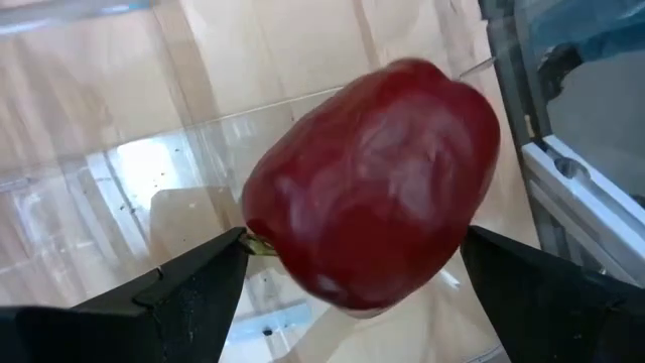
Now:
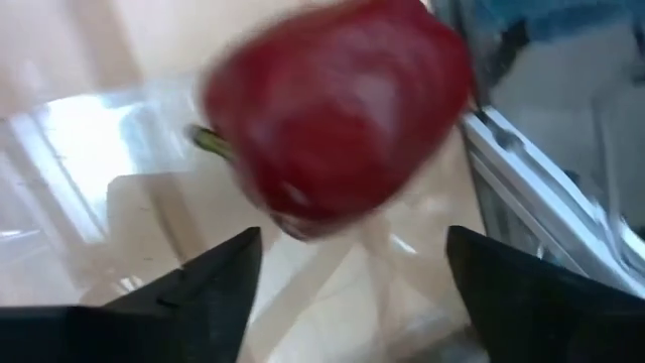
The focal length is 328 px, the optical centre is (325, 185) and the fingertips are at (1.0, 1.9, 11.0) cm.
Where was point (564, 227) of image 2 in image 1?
[629, 251]
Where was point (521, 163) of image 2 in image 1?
[585, 191]
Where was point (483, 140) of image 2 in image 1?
[542, 167]
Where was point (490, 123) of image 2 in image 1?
[550, 150]
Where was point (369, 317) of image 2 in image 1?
[417, 344]
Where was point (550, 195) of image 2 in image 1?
[616, 221]
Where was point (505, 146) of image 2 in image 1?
[566, 173]
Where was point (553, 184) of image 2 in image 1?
[621, 211]
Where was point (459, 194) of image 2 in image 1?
[515, 219]
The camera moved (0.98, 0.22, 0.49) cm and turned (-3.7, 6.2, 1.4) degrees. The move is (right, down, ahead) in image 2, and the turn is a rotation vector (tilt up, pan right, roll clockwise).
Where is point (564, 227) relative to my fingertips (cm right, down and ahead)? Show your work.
Match in image 1: (629, 251)
Lens distortion: small
Corrected for the turn = (629, 251) rotated by (3.7, -6.2, -1.4) degrees = (567, 218)
Disparity in y = 218 - 227 = -9 px, too small to triangulate
Estimated depth: about 13.1 cm
Right of the camera: about 9.7 cm
Down from the camera: about 1.7 cm
From the fingertips = (right, down, depth) - fingertips = (9.7, 1.7, 13.1) - (1.0, 1.9, 11.0) = (8.7, -0.2, 2.1) cm
If I closed now, would that point be between the fingertips? no
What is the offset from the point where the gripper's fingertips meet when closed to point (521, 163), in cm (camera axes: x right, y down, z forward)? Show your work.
Match in image 1: (585, 191)
Lens distortion: small, but there's too little parallax to triangulate reliably
Estimated depth: about 14.6 cm
Right of the camera = (x - centre x) * depth / focal length = (521 - 325) * 14.6 / 328 = 8.7 cm
Down from the camera = (y - centre y) * depth / focal length = (163 - 185) * 14.6 / 328 = -1.0 cm
From the fingertips = (right, down, depth) - fingertips = (8.7, -1.0, 14.6) - (1.0, 1.9, 11.0) = (7.7, -2.9, 3.6) cm
If I closed now, would that point be between the fingertips? no
